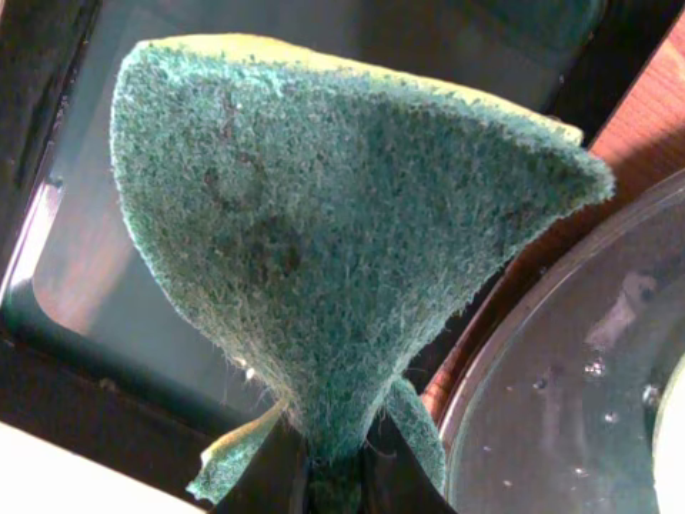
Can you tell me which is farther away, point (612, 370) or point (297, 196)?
point (612, 370)
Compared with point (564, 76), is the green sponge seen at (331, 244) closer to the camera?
yes
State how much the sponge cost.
I can't tell what the sponge cost from a photo.
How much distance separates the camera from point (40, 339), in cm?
21.6cm
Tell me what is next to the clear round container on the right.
A black-edged tray is next to the clear round container, on its left.
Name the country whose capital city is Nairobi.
Nairobi is the capital of Kenya.
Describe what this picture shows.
A dark gripper pinches a green and yellow scouring sponge above a black-edged tray, with a clear round container to the right and a reddish wooden surface beneath.
